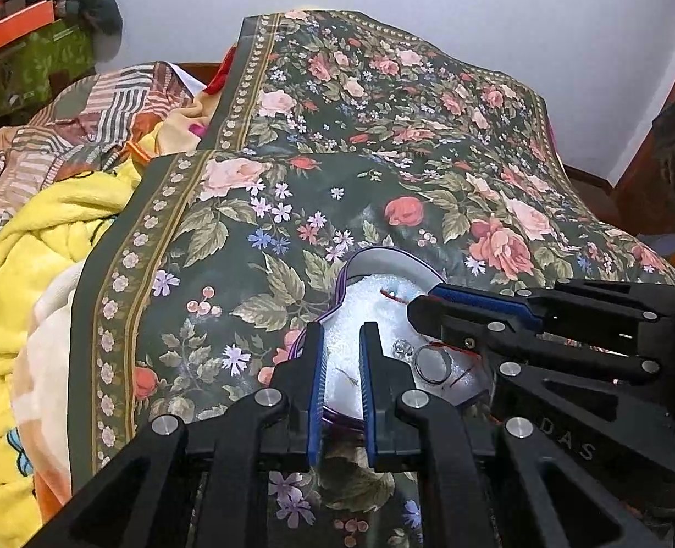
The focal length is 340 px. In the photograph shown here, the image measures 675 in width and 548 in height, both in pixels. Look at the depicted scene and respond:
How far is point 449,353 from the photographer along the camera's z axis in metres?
0.158

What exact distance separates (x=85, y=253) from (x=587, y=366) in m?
0.348

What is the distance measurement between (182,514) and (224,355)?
105 mm

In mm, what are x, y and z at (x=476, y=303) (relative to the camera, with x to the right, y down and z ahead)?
(60, 14, 139)

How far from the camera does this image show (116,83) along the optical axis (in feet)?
2.071

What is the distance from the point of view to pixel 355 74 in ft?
1.694

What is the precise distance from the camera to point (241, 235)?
0.199 m

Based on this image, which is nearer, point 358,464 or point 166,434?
point 166,434

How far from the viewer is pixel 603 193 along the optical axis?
171.4 cm

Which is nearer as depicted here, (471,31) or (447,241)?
(447,241)

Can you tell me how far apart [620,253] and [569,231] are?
0.096 metres

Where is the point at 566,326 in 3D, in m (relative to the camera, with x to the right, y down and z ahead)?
(0.099, 0.025, 0.122)

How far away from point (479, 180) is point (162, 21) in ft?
4.774

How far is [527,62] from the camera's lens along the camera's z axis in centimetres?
116.3

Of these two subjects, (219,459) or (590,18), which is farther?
(590,18)

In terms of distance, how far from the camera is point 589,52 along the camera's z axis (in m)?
1.049

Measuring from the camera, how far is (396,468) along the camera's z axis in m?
0.068
